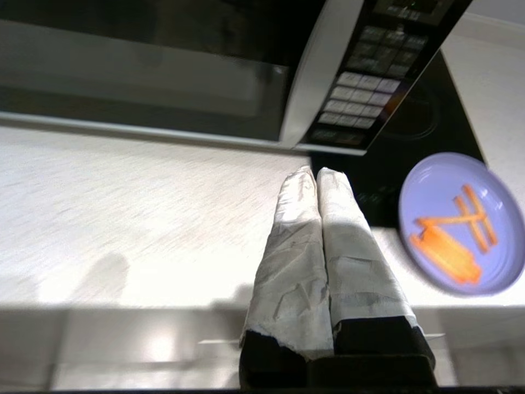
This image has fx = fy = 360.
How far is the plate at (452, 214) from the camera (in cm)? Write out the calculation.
Physical size ≈ 19.9 cm
Opposite edges: (416, 165), (507, 287)
Size in pixels = sqrt((507 - 416)^2 + (287 - 165)^2) = 152 px
Distance = focal length * physical size / size in pixels = 360 * 19.9 / 152 = 47.1 cm
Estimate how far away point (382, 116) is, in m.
0.401
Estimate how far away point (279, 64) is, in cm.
34.4
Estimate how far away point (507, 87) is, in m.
0.723
